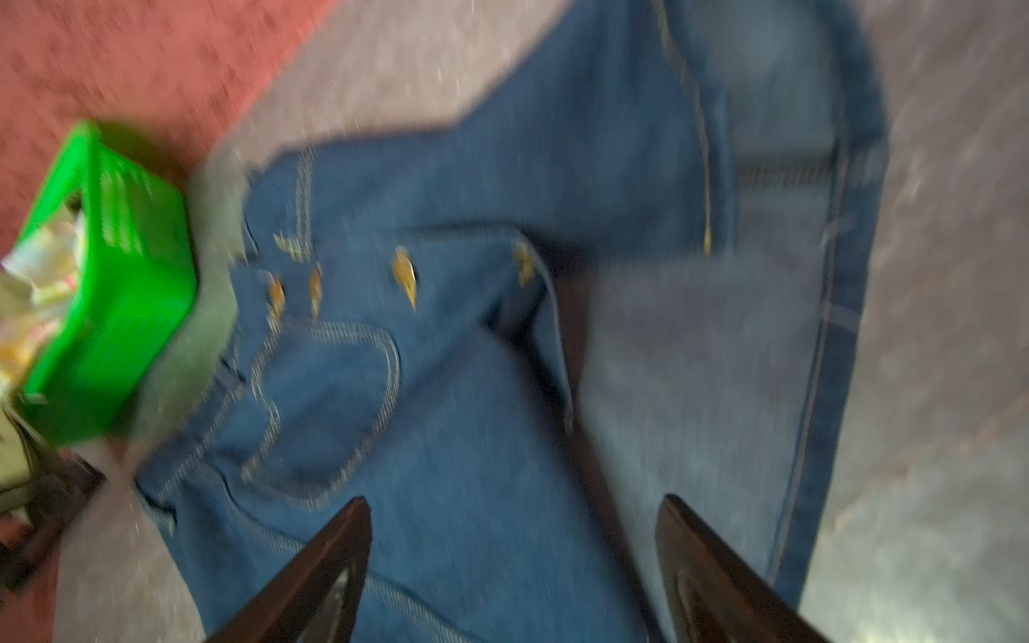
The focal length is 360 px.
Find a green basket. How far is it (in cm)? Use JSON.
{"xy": [137, 291], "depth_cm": 36.3}
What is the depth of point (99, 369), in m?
0.397
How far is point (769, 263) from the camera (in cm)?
15.5
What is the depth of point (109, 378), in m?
0.415
